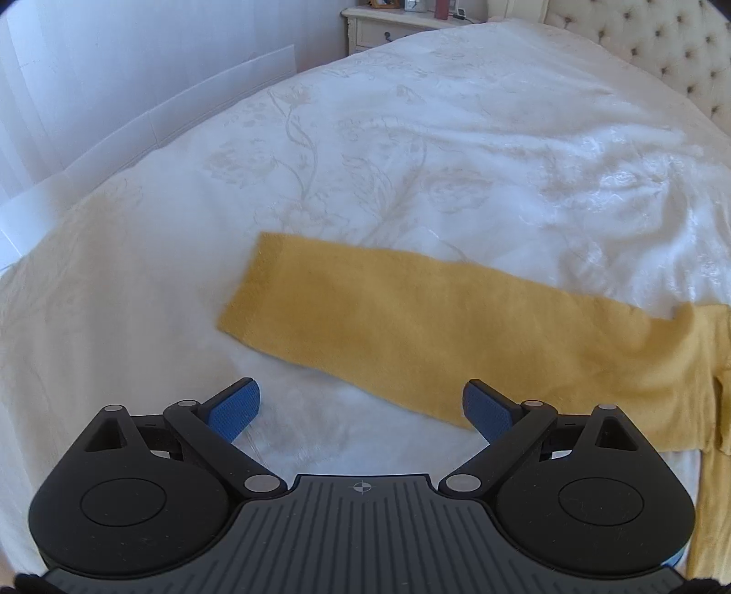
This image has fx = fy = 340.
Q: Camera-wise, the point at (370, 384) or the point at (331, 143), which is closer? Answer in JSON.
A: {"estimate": "point at (370, 384)"}
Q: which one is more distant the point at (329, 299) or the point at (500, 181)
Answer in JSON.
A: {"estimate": "point at (500, 181)"}
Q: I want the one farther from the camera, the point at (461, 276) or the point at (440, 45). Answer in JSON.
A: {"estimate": "point at (440, 45)"}
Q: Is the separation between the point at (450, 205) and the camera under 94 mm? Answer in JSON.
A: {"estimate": false}
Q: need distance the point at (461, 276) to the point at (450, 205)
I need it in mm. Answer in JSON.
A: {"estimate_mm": 59}
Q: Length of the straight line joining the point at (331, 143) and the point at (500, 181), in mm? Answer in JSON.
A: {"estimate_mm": 140}
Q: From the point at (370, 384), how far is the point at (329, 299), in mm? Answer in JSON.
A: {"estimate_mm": 52}
